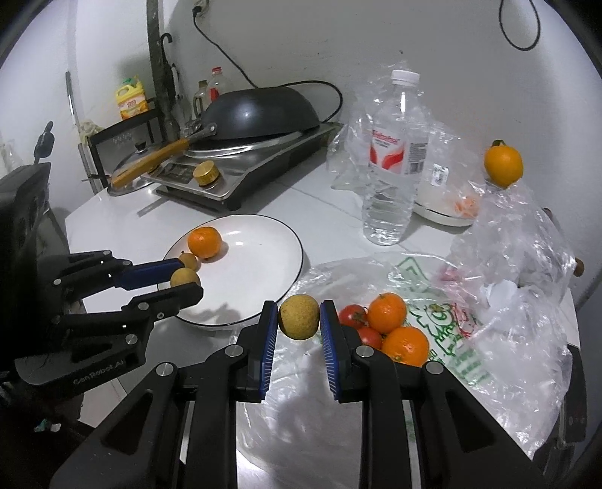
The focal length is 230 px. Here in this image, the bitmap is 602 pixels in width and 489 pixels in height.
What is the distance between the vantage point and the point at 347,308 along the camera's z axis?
0.210 meters

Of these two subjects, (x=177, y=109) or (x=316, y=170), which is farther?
(x=177, y=109)

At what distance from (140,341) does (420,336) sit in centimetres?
19.9

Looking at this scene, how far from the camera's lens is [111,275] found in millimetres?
131

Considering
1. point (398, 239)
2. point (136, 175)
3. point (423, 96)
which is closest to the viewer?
point (398, 239)

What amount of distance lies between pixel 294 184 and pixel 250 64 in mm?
526

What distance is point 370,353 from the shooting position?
0.249 ft

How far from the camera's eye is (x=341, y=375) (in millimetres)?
70

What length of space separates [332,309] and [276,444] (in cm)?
13.4

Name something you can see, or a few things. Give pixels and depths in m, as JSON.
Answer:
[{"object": "printed bag", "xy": [444, 324], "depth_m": 0.206}]

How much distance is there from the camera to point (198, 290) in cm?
15.2

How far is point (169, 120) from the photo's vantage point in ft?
2.842

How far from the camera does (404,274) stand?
0.755 feet

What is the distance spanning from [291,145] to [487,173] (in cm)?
41.7

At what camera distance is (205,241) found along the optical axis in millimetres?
270

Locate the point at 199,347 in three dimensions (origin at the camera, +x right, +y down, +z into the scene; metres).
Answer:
(-0.100, 0.103, 0.206)

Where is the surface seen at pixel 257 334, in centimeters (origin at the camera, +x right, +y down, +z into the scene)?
(-1.7, 3.7, 9.1)

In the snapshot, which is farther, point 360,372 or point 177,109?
point 177,109
